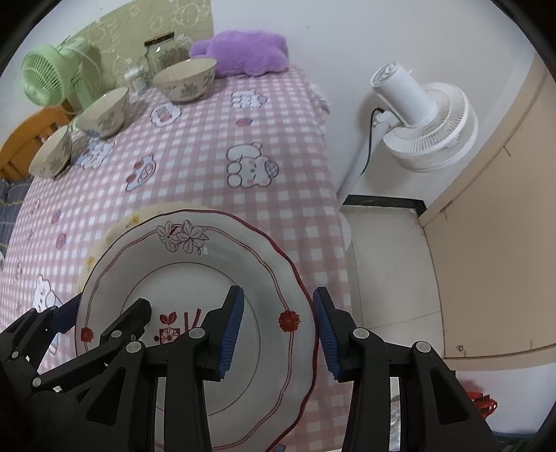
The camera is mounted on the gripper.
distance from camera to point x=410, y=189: 94.5 centimeters
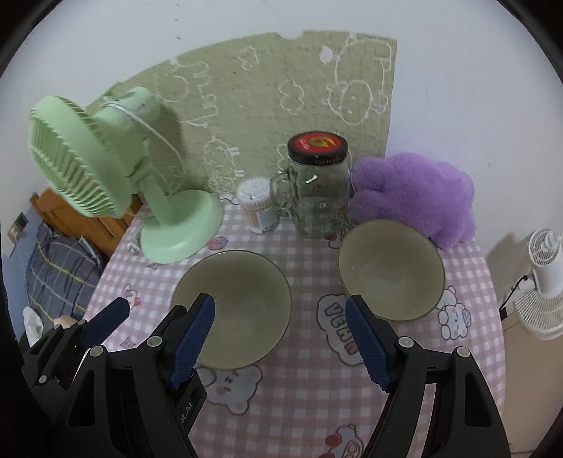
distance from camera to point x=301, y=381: 20.1 centimeters
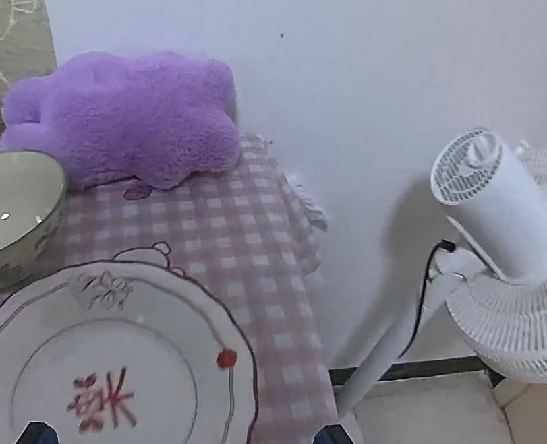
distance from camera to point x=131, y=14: 35.5 centimeters
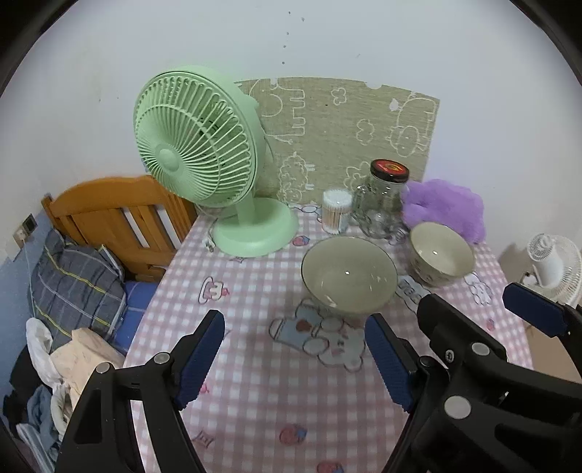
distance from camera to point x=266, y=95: 33.9 centimeters
